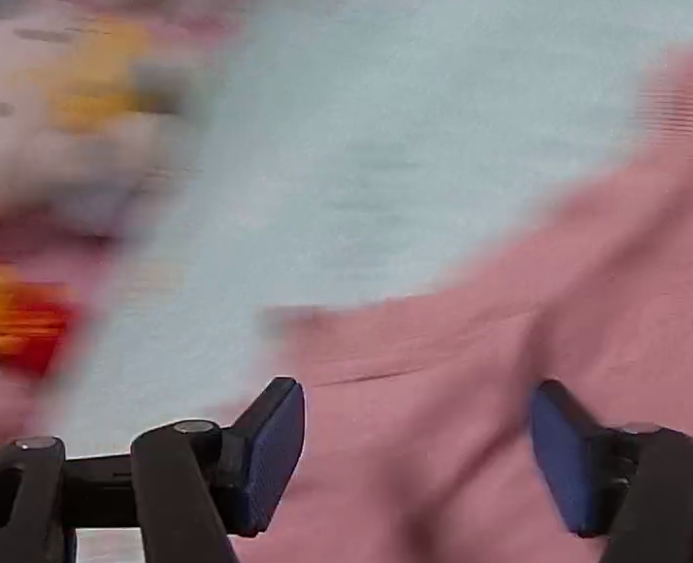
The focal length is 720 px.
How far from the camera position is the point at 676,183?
15.2 centimetres

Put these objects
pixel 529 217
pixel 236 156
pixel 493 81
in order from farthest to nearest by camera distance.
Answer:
pixel 236 156 → pixel 493 81 → pixel 529 217

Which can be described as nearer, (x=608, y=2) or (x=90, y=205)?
(x=608, y=2)

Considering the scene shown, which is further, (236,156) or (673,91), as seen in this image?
(236,156)

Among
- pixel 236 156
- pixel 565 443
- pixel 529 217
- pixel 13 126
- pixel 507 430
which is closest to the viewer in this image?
pixel 565 443

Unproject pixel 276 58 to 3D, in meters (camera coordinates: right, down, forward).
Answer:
(-0.084, -0.254, 0.805)

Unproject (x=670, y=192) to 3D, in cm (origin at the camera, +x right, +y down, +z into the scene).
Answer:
(7.4, -2.0, 15.3)

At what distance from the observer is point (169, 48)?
119.4 cm

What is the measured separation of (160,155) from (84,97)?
168mm

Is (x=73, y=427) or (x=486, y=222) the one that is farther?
(x=73, y=427)

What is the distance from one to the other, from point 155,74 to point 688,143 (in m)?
1.12

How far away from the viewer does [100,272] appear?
1.28 metres

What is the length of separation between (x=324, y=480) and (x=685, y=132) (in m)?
0.15

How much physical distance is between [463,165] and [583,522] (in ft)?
0.63

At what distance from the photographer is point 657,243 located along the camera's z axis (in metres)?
0.15

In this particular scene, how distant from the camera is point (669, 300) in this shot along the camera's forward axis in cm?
14.4

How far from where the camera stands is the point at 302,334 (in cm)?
29.7

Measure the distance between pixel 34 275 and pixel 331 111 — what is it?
0.92 m

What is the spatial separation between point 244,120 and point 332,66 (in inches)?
9.41

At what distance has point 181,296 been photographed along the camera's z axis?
0.60 m

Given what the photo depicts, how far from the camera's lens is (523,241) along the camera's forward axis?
20.8cm

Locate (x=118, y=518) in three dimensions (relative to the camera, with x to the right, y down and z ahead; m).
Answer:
(-0.032, 0.033, 0.095)

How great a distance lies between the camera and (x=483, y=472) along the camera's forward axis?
0.16 meters
